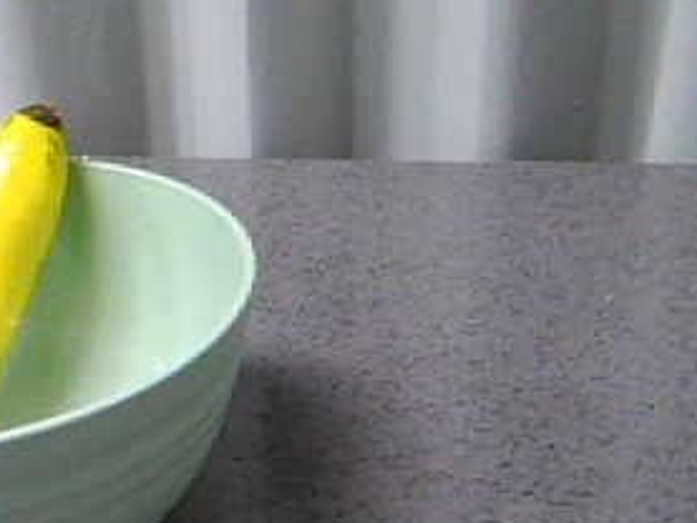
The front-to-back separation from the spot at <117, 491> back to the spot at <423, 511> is 10.0 centimeters.
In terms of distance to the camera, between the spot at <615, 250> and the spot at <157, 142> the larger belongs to the spot at <157, 142>.
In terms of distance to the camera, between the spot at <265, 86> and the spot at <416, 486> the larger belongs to the spot at <265, 86>.
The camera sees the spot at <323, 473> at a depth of 43.9 centimeters.
